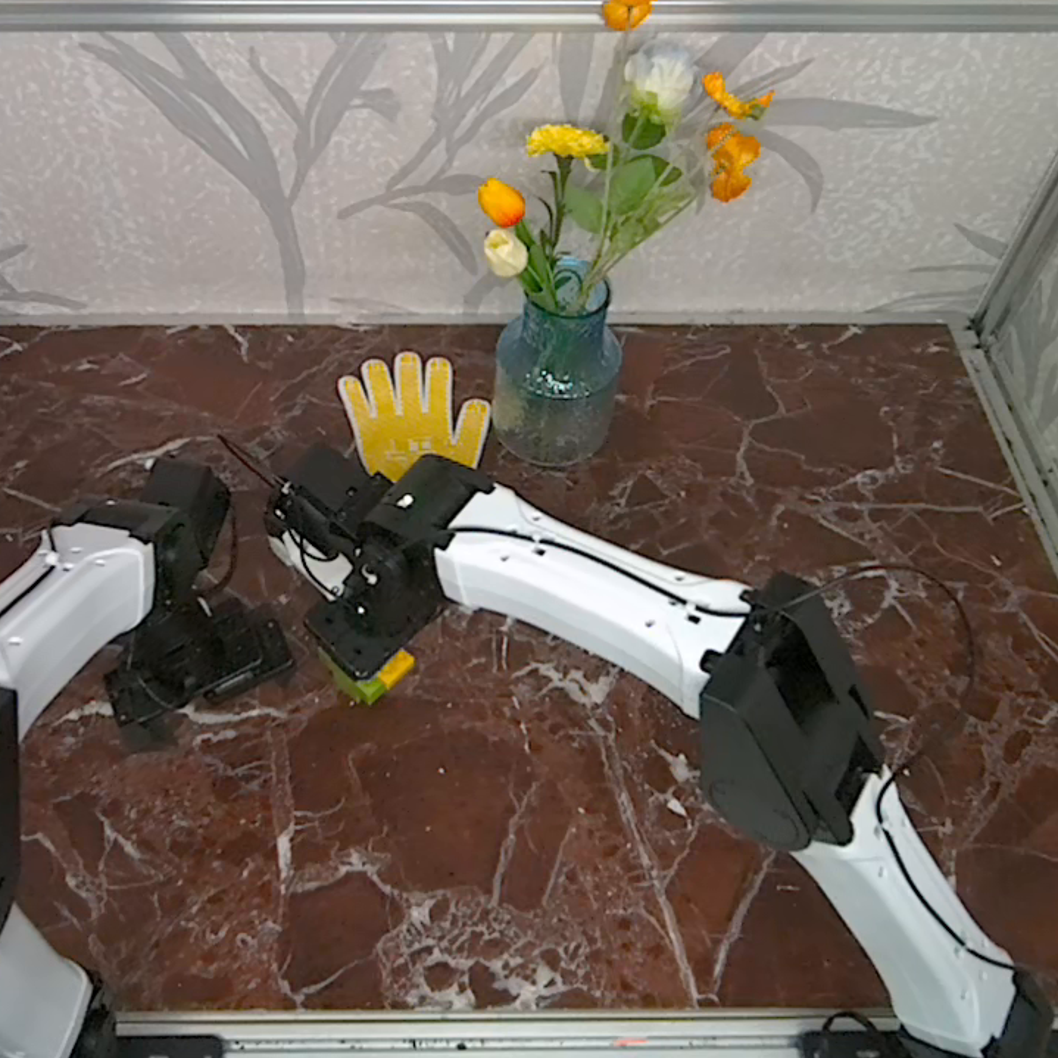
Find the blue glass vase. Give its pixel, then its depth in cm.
(559, 359), 105.6 cm
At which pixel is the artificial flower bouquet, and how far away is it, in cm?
(606, 200), 96.8 cm
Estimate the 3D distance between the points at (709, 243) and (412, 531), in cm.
69.3
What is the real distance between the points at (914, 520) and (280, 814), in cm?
66.7
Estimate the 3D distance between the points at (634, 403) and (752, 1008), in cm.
58.0
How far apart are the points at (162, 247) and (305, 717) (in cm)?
55.4
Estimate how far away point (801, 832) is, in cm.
55.9
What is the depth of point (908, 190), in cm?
114.9
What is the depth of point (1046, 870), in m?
0.852
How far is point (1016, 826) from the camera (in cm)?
87.8
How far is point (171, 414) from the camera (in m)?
1.157
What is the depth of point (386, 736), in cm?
92.4
